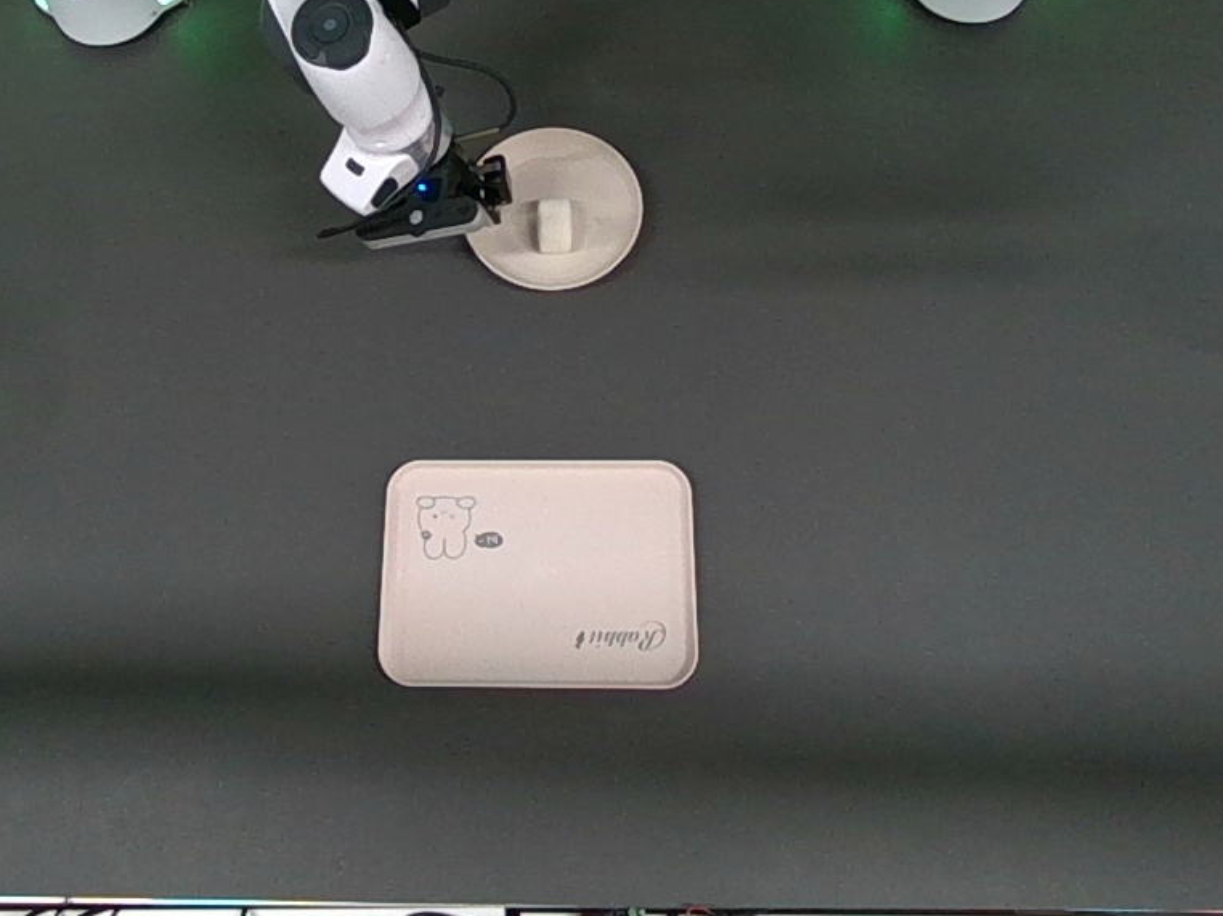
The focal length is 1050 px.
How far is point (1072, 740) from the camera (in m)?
0.951
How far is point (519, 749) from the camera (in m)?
0.973
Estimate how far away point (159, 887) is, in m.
0.944
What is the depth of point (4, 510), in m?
1.073
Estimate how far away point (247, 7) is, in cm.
127.5
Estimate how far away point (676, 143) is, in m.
1.188
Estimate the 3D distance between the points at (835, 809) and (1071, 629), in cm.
28.2
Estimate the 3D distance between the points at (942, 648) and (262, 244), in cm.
81.1
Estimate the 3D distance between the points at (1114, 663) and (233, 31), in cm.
115.9
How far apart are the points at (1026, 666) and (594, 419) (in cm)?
46.4
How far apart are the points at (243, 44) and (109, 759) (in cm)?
79.9
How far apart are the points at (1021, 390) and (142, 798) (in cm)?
94.5
